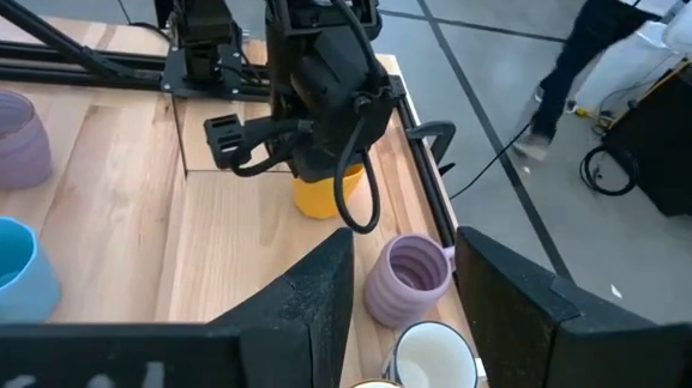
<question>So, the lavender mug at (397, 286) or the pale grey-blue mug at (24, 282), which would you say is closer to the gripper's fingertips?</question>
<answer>The lavender mug</answer>
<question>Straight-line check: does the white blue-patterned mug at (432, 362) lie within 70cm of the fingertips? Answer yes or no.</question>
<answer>Yes</answer>
